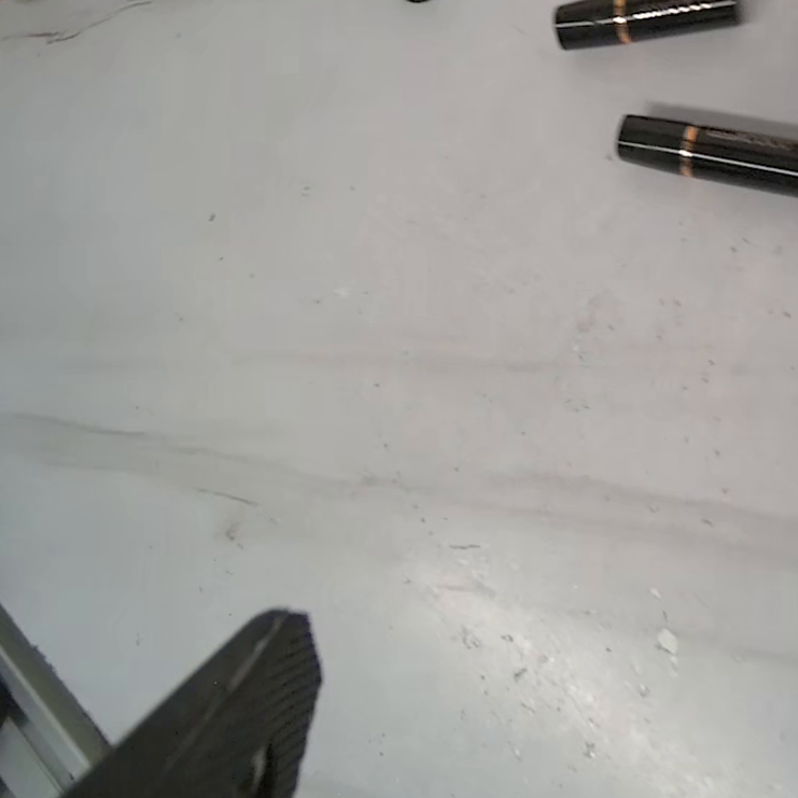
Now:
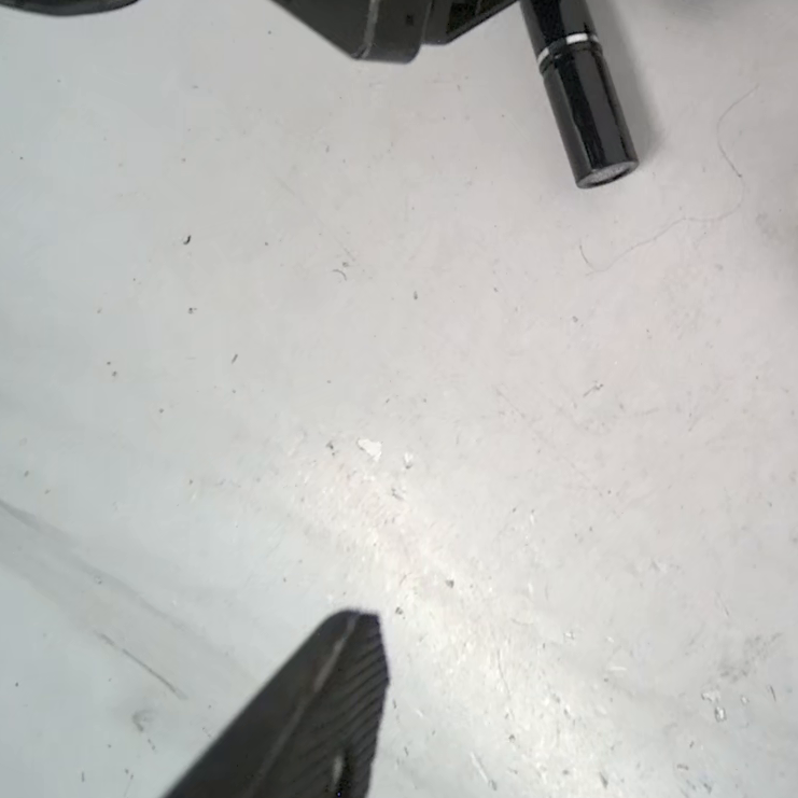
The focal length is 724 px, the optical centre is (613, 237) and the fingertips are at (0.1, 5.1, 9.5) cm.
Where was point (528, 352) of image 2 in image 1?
[423, 190]
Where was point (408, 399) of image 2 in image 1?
[358, 251]
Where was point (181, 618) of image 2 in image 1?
[246, 454]
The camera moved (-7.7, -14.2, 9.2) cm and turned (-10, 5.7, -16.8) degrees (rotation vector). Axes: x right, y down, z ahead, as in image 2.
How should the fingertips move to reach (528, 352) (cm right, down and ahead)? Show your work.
In image 1: (423, 190)
Lens distortion: small
With the camera's turn undone = (423, 190) rotated by (10, -5.7, 16.8) degrees = (379, -10)
Parallax in y = -10 - 352 = -362 px
Pixels from centre = -10 - 237 = -247 px
Depth = (focal length × move down - pixels from centre × move ahead) / parallax = (724 × (-14.2) - (-247) × 9.2) / (-362) = (-10280.8 - (-2272.4)) / (-362) = -8008.4 / (-362) = 22.1 cm
Right of the camera ≈ -2.6 cm
Down from the camera ≈ 3.3 cm
From the fingertips = (right, down, depth) - fingertips = (-2.6, 3.3, 22.1) - (0.1, 5.1, 9.5) = (-2.7, -1.8, 12.6) cm
Between the fingers? no
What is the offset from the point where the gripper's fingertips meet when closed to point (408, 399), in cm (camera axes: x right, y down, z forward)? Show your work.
In image 1: (358, 251)
Lens distortion: small
With the camera's turn undone = (358, 251) rotated by (10, -5.7, 16.8) degrees = (295, 33)
Parallax in y = 33 - 399 = -366 px
Pixels from centre = 33 - 237 = -204 px
Depth = (focal length × move down - pixels from centre × move ahead) / parallax = (724 × (-14.2) - (-204) × 9.2) / (-366) = (-10280.8 - (-1876.8)) / (-366) = -8404 / (-366) = 23.0 cm
Right of the camera ≈ -6.5 cm
Down from the camera ≈ 4.8 cm
From the fingertips = (right, down, depth) - fingertips = (-6.5, 4.8, 23.0) - (0.1, 5.1, 9.5) = (-6.6, -0.3, 13.5) cm
Between the fingers? no
